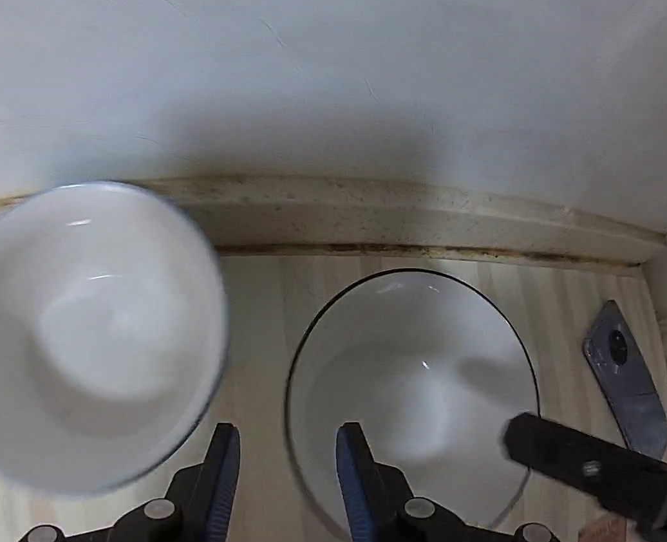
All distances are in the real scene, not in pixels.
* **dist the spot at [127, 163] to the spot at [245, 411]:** 13cm
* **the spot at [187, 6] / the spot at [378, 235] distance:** 16cm
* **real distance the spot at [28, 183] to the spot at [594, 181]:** 33cm
